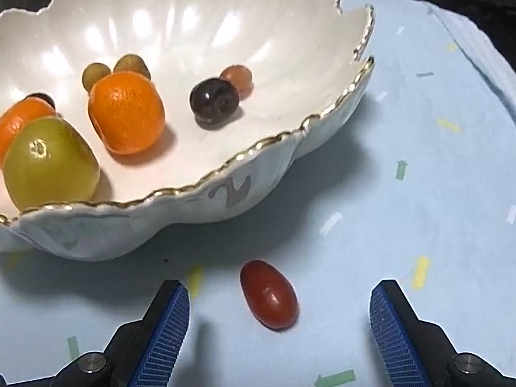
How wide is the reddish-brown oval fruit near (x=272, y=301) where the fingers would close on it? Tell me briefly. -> I'd estimate 0.018 meters.
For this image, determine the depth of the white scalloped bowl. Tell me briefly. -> Somewhere near 0.282 meters.
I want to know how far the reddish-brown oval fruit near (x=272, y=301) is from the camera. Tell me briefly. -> About 0.139 meters.
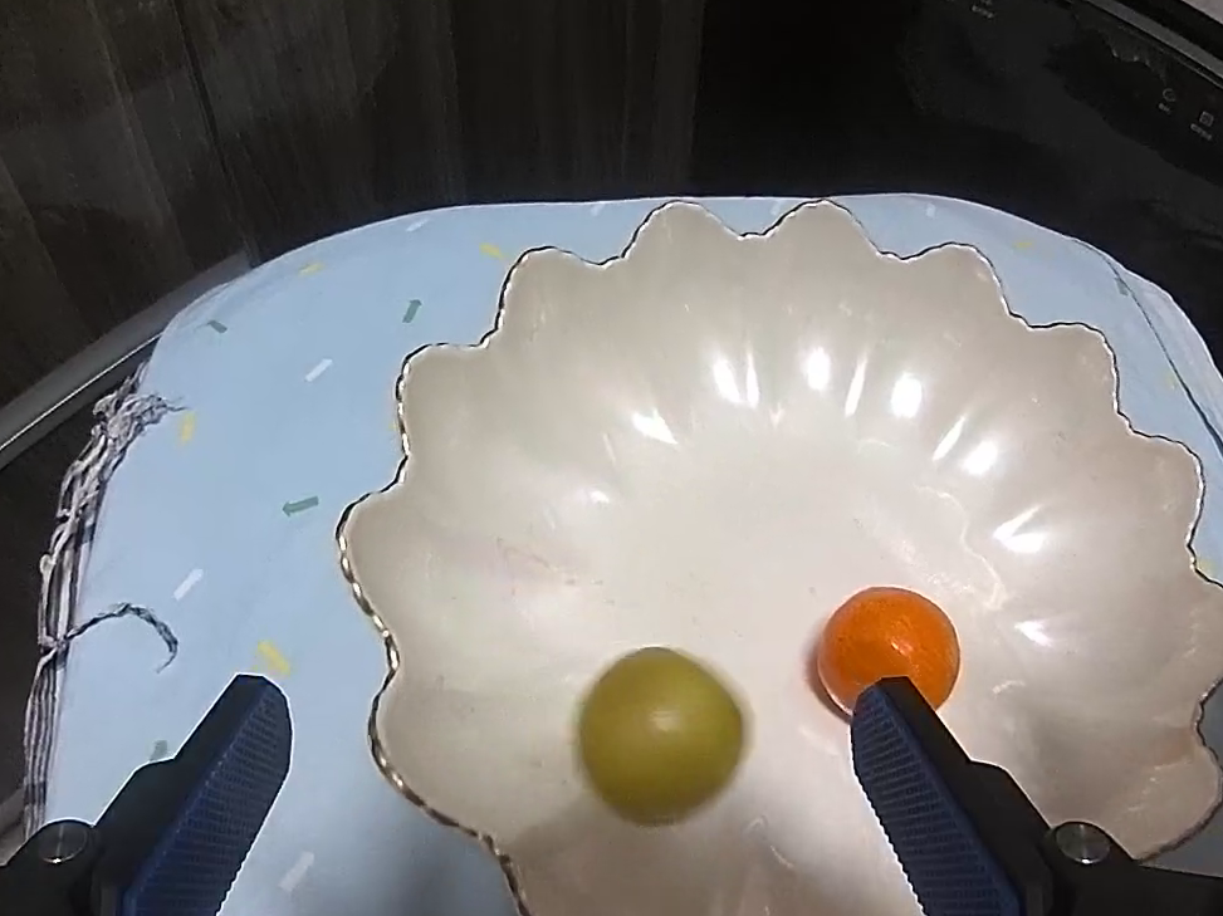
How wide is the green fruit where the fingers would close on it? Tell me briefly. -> I'd estimate 0.046 meters.
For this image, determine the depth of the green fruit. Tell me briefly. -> Somewhere near 0.196 meters.
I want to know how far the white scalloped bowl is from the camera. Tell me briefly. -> About 0.296 meters.
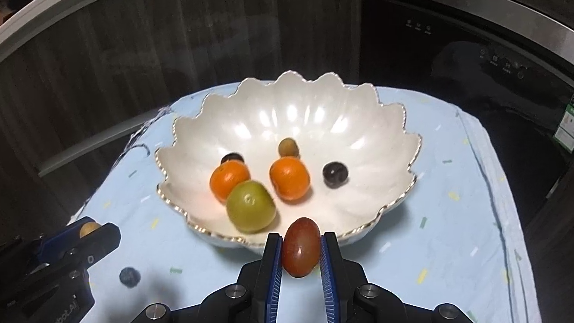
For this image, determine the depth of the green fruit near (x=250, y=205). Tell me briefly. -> Somewhere near 0.233 meters.
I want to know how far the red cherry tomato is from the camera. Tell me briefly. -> About 0.112 meters.
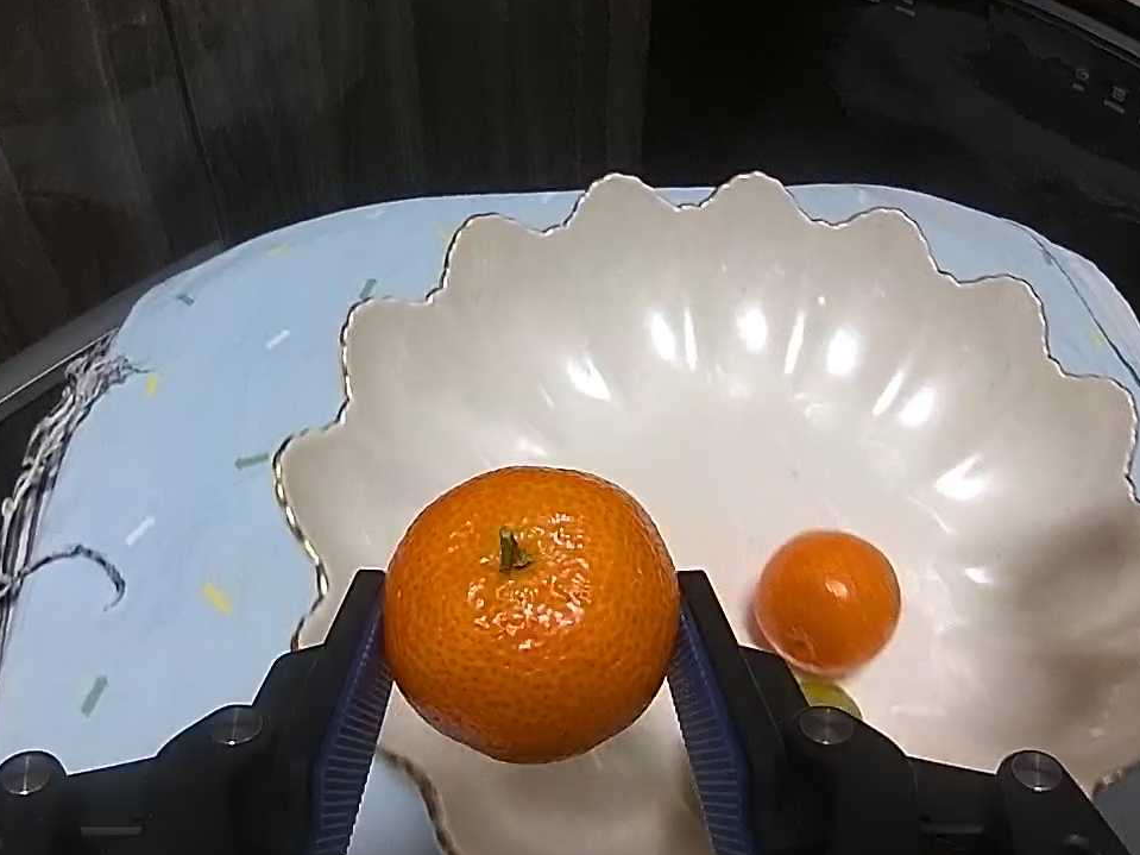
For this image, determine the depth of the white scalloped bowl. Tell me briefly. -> Somewhere near 0.289 meters.
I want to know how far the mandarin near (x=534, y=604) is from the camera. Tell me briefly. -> About 0.092 meters.
